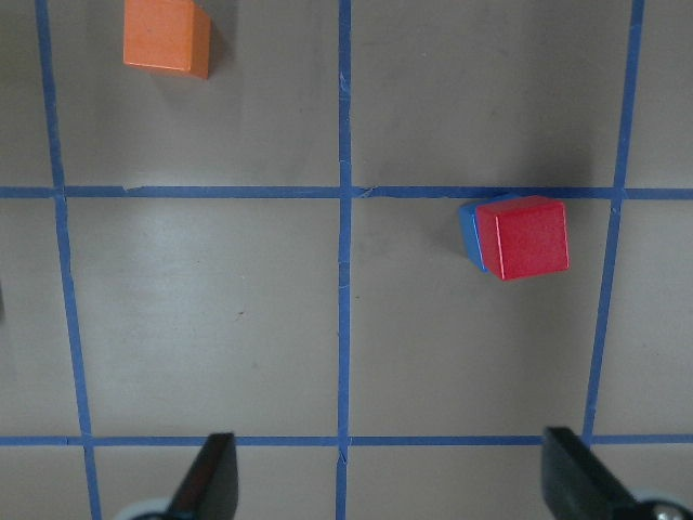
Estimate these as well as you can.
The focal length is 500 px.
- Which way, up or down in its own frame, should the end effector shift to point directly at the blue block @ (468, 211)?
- up
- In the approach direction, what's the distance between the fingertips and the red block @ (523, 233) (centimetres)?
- 22.4 cm
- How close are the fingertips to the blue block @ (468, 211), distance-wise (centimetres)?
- 30.1 cm
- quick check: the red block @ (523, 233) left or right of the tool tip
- right
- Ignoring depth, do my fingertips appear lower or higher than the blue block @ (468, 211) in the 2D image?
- lower
